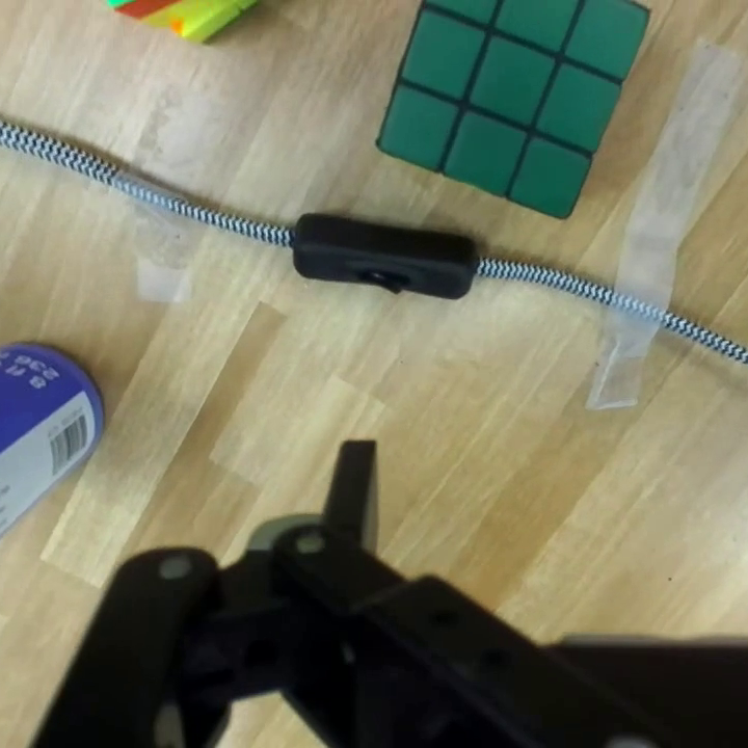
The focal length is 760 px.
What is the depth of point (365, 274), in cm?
24.6
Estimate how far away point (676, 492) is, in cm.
29.1
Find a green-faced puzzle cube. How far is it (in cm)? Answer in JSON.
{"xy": [514, 63], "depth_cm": 19.0}
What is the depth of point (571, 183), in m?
0.200
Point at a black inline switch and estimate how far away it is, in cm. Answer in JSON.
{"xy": [362, 252], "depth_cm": 24.0}
